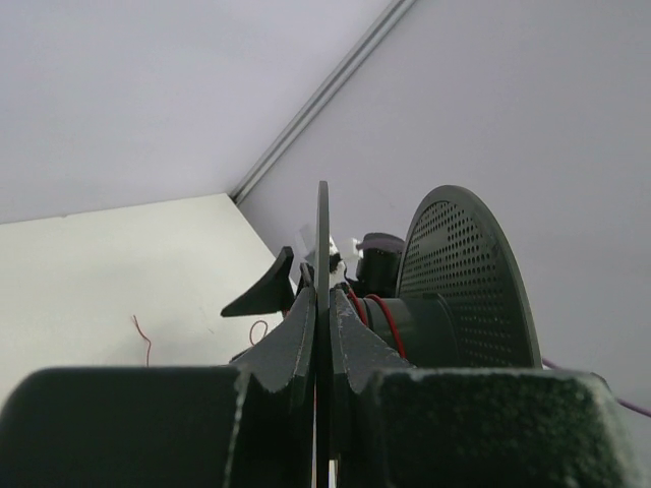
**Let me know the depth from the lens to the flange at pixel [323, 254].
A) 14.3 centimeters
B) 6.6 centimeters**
A

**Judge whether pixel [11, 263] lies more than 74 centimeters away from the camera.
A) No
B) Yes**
A

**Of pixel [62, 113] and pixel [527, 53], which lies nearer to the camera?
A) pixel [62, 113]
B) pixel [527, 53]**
A

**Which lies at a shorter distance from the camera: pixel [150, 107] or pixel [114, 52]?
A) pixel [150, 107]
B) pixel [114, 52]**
B

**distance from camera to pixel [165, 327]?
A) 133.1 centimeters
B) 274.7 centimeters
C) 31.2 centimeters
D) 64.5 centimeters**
D

